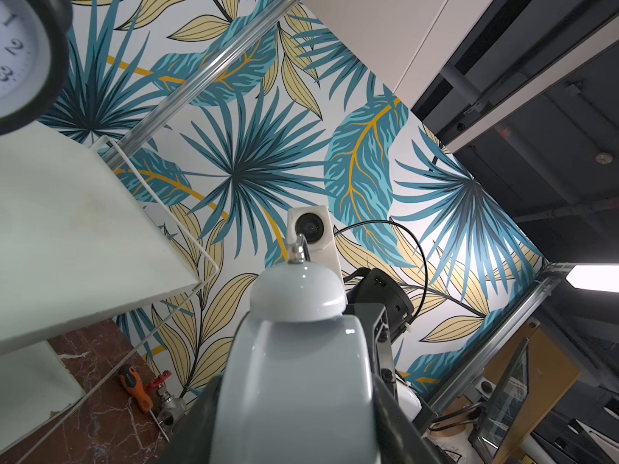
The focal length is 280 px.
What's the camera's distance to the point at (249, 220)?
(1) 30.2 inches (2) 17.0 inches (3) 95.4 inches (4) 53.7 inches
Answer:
1
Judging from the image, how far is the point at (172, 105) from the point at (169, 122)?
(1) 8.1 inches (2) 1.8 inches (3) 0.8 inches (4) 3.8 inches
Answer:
2
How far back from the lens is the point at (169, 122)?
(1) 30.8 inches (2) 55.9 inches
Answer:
1
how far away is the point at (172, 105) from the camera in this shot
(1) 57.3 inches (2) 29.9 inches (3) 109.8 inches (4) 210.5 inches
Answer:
2
